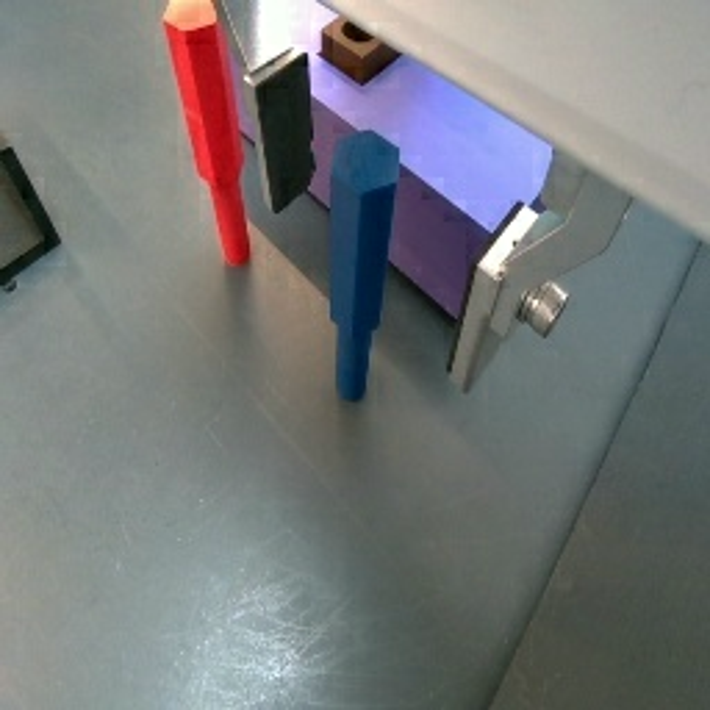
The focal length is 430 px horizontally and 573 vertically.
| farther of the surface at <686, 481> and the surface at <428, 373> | The surface at <428, 373> |
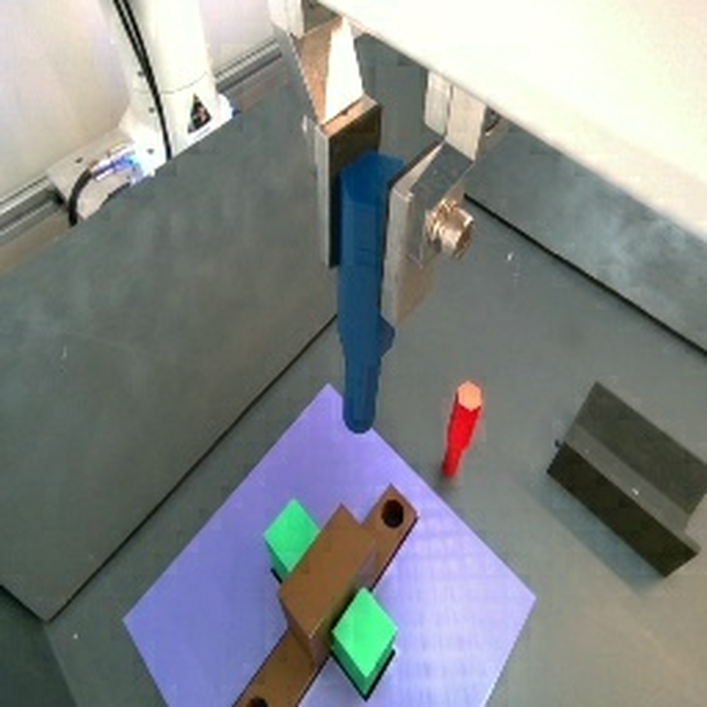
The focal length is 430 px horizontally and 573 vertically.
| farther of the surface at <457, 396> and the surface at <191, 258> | The surface at <191, 258> |
